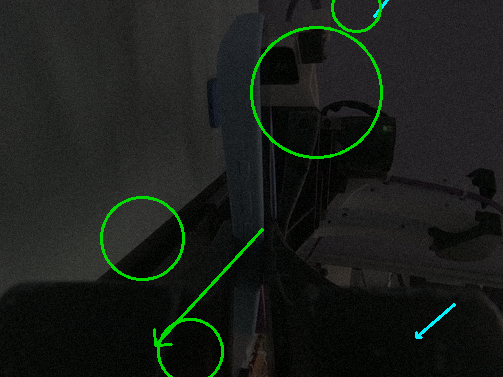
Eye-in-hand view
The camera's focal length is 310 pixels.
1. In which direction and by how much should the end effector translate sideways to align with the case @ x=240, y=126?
left by 0.3 cm
